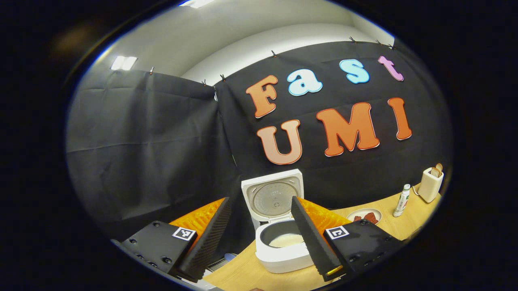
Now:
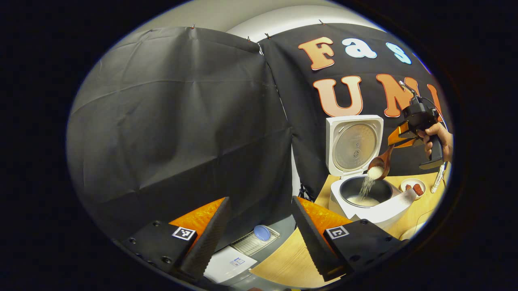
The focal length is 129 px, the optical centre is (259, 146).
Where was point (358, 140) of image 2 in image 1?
[275, 195]
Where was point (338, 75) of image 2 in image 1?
[279, 120]
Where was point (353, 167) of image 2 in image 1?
[278, 213]
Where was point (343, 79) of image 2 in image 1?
[282, 125]
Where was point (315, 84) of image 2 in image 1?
[258, 133]
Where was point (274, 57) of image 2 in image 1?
[226, 103]
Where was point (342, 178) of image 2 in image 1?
[270, 222]
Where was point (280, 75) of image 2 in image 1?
[230, 123]
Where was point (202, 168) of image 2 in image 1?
[160, 213]
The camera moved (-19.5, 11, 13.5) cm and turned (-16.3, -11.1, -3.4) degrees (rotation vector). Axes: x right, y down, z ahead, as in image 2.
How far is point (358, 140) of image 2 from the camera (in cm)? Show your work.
In image 1: (275, 195)
Lens distortion: too large to triangulate
Estimated depth ~ 35.5 cm
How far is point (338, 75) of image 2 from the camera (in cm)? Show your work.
In image 1: (279, 120)
Lens distortion: too large to triangulate
Estimated depth ~ 58.1 cm
